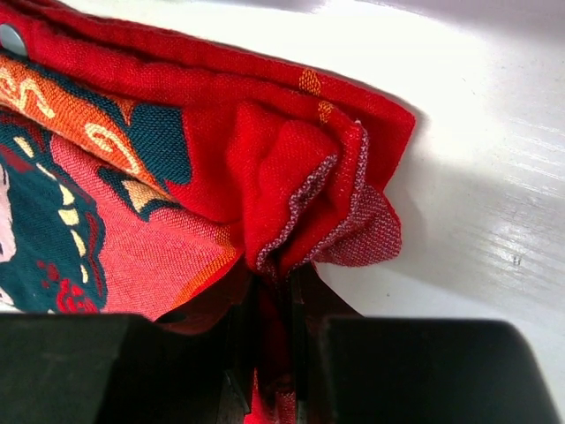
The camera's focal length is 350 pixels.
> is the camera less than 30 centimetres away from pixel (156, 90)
yes
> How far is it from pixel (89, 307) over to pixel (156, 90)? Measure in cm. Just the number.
13.1
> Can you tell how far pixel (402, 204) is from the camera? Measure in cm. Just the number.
13.6
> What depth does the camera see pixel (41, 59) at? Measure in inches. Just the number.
5.5
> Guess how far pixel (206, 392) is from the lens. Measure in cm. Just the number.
6.0
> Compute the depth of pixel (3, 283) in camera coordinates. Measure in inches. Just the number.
8.5
